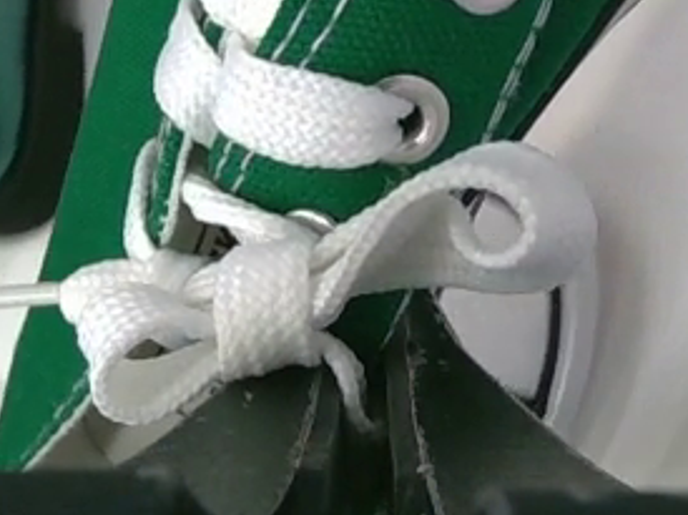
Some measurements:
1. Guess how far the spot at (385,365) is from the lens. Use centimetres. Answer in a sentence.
From the viewpoint of this photo, the spot at (385,365) is 10.9 cm away.
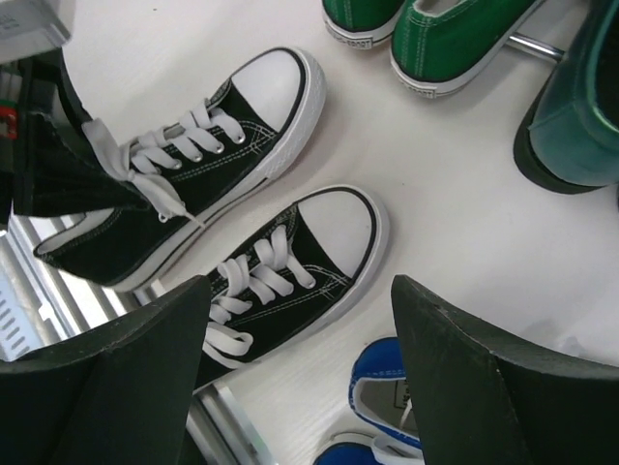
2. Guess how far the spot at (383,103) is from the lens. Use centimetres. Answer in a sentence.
From the viewpoint of this photo, the spot at (383,103) is 31.9 cm away.
